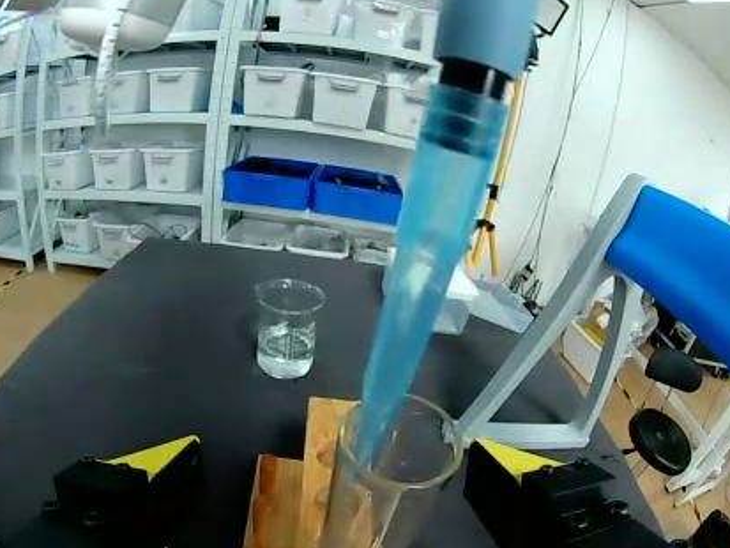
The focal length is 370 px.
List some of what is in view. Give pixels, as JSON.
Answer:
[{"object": "clear cylindrical tube", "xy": [375, 509]}]

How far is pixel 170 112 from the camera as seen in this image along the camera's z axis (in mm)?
1555

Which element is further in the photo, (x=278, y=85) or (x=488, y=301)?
(x=278, y=85)

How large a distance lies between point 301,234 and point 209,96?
0.94m

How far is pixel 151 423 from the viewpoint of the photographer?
26.4 centimetres

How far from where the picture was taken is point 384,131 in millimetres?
1646

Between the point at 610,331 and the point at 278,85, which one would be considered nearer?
the point at 610,331

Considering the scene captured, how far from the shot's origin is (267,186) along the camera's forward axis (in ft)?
5.41

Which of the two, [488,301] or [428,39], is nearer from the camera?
[488,301]

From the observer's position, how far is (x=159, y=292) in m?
0.46

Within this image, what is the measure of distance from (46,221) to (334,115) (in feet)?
6.09

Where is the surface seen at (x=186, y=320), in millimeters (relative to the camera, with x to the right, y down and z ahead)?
(-214, 53, 409)

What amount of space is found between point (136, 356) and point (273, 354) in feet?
0.50

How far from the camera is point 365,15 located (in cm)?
141.3

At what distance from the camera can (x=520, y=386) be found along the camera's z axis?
0.41m

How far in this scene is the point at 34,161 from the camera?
70.04 inches

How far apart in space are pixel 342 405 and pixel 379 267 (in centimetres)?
44.4

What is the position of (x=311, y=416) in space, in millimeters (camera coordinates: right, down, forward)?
(-31, 85, 210)
